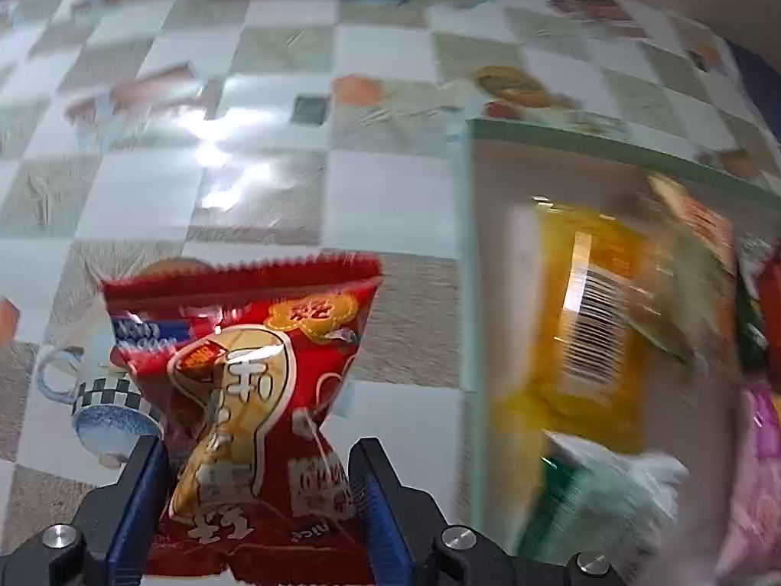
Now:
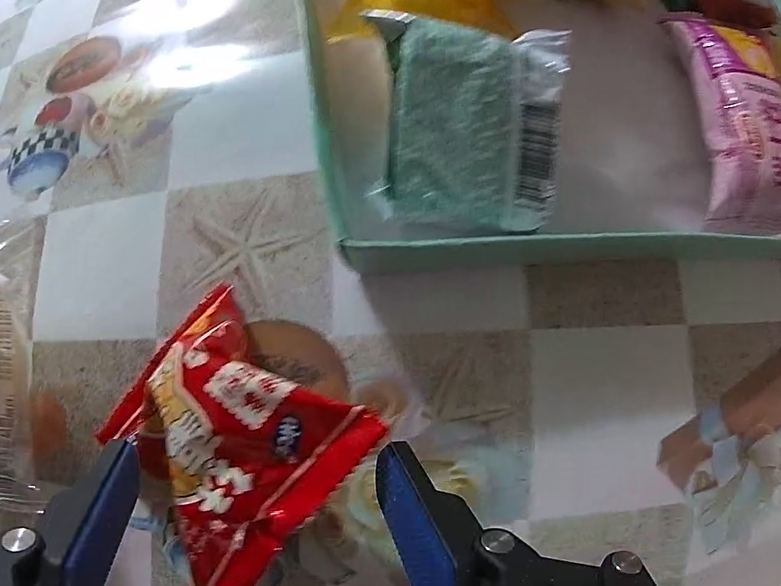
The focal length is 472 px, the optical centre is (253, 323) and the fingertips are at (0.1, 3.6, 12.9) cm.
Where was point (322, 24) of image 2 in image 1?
[493, 402]
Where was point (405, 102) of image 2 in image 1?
[558, 542]
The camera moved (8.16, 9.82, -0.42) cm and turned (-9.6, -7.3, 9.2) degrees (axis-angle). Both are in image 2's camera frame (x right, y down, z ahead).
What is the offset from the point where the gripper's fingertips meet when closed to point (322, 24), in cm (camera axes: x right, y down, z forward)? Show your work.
Match in image 1: (493, 402)
Lens distortion: large, but it mostly cancels out here
Without the rotation = (493, 402) rotated by (9.6, 7.3, -9.2) degrees = (576, 278)
Shift in x = 576 - 322 = 254 px
Pixels from centre = 576 - 253 = 323 px
Depth = (focal length * move right - pixels from centre * move ahead) / shift = (472 * 8.16 - 323 * (-0.42)) / 254 = (3851.52 - (-135.66)) / 254 = 3987.18 / 254 = 15.7 cm
Right of the camera ~ 2.7 cm
Down from the camera ~ -11.7 cm
From the fingertips = (right, down, depth) - fingertips = (2.7, -11.7, 15.7) - (0.1, 3.6, 12.9) = (2.6, -15.3, 2.8) cm
Between the fingers? no
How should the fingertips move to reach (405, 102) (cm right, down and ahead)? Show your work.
Match in image 1: (558, 542)
Lens distortion: too large to triangulate
Estimated depth ~ 12.0 cm
Right of the camera ~ 4.4 cm
Down from the camera ~ -6.4 cm
From the fingertips = (right, down, depth) - fingertips = (4.4, -6.4, 12.0) - (0.1, 3.6, 12.9) = (4.3, -10.0, -0.9) cm
Between the fingers? no
